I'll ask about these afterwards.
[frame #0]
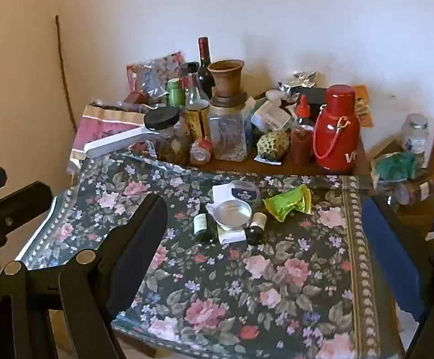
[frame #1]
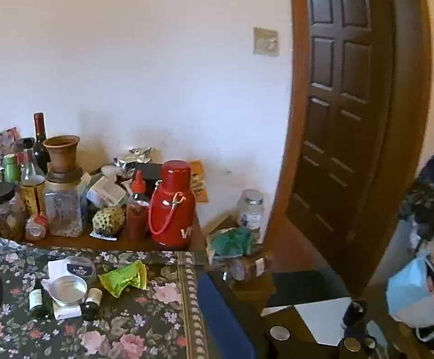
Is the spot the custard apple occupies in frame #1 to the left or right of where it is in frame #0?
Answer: Left
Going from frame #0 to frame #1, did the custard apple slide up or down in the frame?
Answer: Down
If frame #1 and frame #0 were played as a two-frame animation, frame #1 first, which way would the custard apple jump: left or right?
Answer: Right
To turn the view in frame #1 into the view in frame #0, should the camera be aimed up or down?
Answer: Down
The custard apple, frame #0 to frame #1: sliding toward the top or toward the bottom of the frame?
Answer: Toward the bottom
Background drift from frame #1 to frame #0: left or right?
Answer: Right
